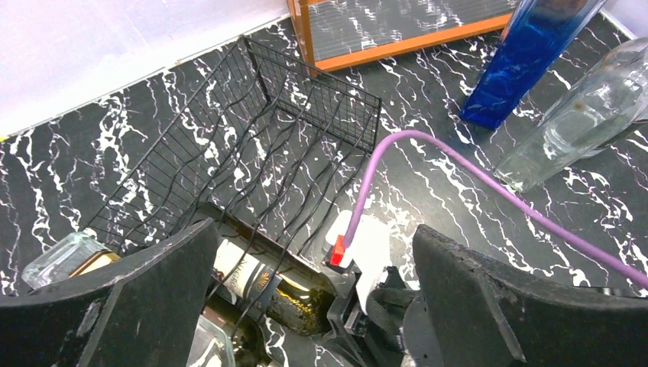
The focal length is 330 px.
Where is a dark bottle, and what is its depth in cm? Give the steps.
Position in the image: (296, 300)
Endpoints: (243, 298), (279, 244)
Size in the image = √((279 − 243)² + (298 − 244)²) = 65 px
Actual size ≈ 7.2 cm
Depth = focal length × actual size ÷ size in the image = 330 × 7.2 ÷ 65 = 36.6 cm
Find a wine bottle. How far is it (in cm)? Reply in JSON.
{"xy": [221, 313], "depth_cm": 37.6}
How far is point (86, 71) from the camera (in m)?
0.557
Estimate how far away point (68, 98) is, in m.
0.572
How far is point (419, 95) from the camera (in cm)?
53.6
